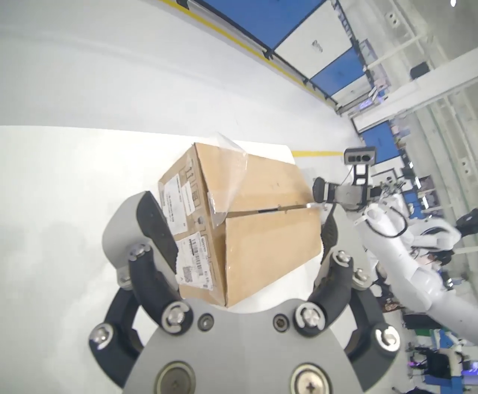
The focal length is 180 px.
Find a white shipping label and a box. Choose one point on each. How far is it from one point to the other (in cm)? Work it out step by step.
White shipping label: pixel (173, 196), depth ≈ 32.5 cm
Box: pixel (241, 225), depth ≈ 25.8 cm
Gap across the image ≈ 13.2 cm
Depth gap = 32.5 - 25.8 = 6.7 cm
Total distance = √(gap across the image² + depth gap²) = √(13.2² + 6.7²) = 14.8 cm
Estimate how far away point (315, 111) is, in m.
3.867
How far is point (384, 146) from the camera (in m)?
6.650
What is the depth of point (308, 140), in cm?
303.9
